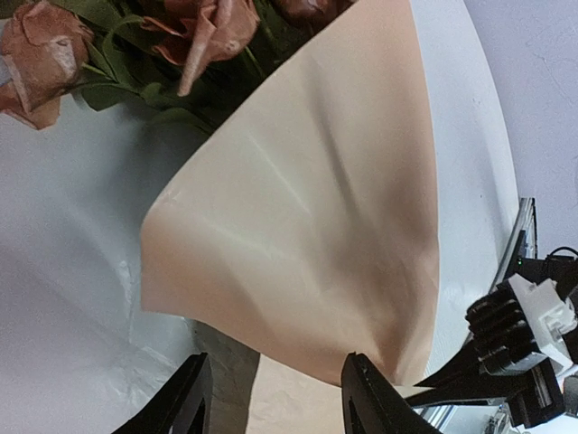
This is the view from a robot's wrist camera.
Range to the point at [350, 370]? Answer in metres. 0.085 m.
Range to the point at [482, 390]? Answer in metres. 0.138 m.
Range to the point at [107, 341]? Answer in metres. 0.131 m.
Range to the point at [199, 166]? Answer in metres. 0.120 m.
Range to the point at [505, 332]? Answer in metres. 0.095 m.
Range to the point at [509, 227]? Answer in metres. 0.492 m.
